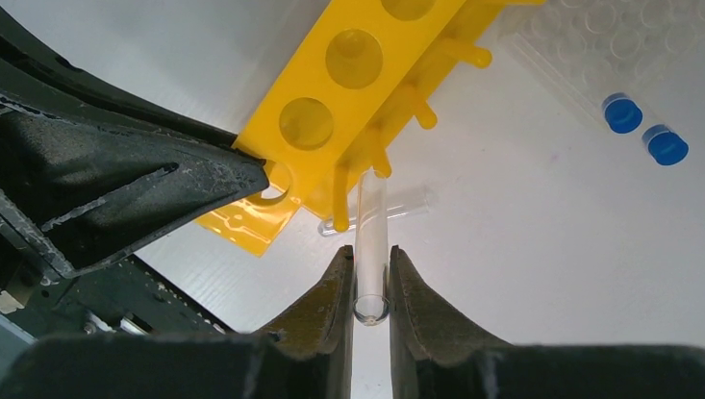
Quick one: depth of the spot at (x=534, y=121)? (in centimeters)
Approx. 25.4 cm

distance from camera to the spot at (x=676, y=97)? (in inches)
Approx. 9.4 in

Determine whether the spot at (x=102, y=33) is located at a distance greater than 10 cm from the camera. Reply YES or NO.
YES

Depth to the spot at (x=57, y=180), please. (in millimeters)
Approx. 155 mm

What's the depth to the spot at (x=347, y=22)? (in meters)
Approx. 0.155 m

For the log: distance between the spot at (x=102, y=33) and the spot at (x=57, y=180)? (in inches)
Approx. 6.2 in

